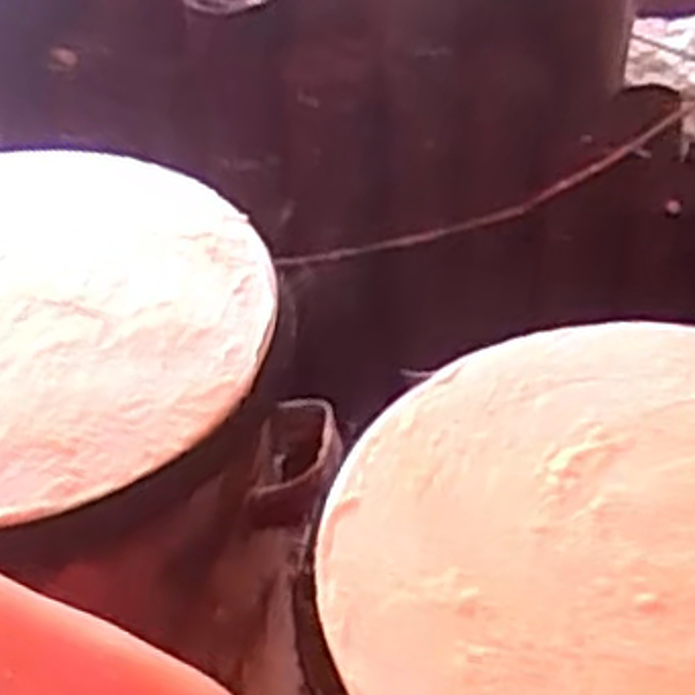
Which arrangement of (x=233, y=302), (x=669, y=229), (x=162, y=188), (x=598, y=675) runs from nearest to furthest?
(x=598, y=675) < (x=233, y=302) < (x=162, y=188) < (x=669, y=229)

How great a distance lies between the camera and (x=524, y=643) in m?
0.592

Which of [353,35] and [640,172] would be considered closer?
[353,35]

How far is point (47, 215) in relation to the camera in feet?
2.866

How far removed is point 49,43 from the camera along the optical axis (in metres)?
1.468

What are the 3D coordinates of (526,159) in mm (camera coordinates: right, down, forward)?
(183, -191, 1359)

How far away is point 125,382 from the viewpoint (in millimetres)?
753

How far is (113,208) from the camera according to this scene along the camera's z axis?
2.885 feet

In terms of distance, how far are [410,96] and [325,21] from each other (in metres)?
0.118

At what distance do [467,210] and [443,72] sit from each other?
143 millimetres

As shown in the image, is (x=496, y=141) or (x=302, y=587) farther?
(x=496, y=141)

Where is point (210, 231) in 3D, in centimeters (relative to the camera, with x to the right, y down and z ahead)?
(-9.4, -7.8, 86.0)

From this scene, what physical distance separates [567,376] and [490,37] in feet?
2.486

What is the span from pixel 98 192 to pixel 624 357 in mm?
385

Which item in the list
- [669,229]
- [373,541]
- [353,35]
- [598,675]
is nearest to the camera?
[598,675]

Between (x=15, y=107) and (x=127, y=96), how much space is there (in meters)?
0.144

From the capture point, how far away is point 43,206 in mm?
880

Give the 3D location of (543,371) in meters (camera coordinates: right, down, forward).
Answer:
(0.112, 0.016, 0.743)

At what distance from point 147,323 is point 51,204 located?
0.504ft

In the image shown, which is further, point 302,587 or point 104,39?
point 104,39

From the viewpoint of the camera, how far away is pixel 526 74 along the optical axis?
1408 millimetres

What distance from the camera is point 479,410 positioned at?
2.356ft

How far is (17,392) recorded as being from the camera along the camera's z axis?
2.425 feet
